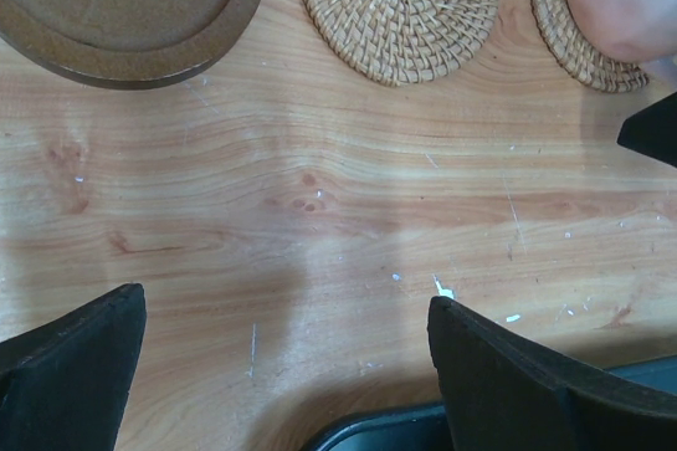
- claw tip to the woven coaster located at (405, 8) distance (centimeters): 14.2
